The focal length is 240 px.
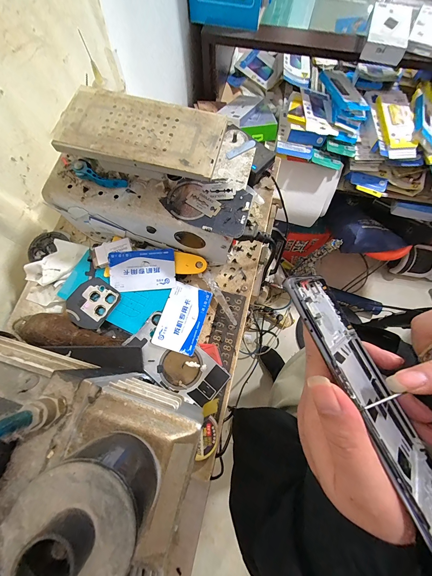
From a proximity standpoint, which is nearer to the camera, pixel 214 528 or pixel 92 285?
pixel 92 285

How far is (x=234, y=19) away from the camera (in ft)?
2.365

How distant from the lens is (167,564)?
454mm

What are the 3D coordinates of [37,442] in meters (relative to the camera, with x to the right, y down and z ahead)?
(-0.111, 0.096, 0.150)

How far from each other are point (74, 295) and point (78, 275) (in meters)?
0.029

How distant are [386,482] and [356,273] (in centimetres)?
152.3

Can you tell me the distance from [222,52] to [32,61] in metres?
1.005

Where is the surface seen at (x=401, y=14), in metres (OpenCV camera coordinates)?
(0.535, -0.789, 0.696)

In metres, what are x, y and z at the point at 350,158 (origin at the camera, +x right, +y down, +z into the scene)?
(0.476, -0.456, 0.853)

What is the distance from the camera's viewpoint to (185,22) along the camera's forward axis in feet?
2.410

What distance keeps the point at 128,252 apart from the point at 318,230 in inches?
40.45

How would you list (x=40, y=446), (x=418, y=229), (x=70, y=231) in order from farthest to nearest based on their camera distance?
1. (x=418, y=229)
2. (x=70, y=231)
3. (x=40, y=446)

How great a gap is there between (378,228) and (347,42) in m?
0.635

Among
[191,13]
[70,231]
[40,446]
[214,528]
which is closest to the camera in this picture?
[40,446]

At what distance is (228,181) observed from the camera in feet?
0.958

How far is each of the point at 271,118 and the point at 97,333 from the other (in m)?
0.940

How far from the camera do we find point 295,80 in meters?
0.946

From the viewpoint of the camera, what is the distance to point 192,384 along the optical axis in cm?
29.3

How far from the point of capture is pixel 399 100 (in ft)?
2.731

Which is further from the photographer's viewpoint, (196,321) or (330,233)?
(330,233)

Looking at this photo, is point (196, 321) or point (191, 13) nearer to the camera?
point (196, 321)

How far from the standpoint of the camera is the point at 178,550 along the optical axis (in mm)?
462

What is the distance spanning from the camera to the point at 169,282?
31.8cm
